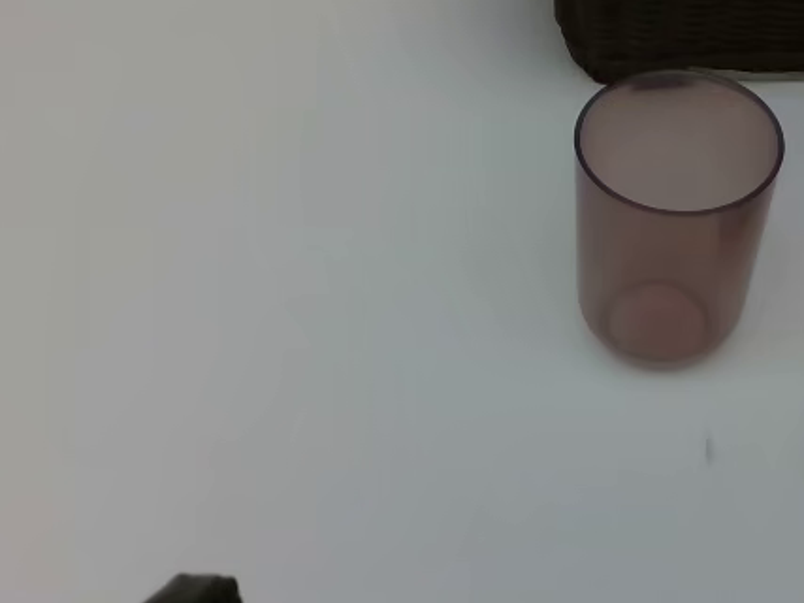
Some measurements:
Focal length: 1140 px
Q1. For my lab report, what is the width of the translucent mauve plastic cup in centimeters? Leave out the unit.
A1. 6.5

